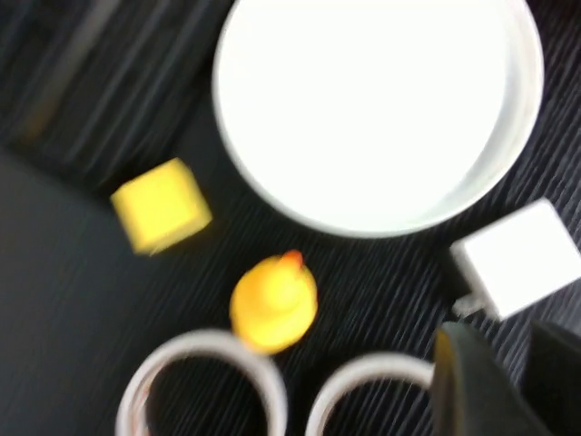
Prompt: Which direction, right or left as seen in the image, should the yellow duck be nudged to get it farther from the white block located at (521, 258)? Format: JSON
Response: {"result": "left"}

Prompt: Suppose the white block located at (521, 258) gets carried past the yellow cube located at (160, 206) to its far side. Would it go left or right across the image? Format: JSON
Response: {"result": "left"}

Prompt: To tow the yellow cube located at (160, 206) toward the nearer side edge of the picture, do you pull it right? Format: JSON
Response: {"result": "no"}

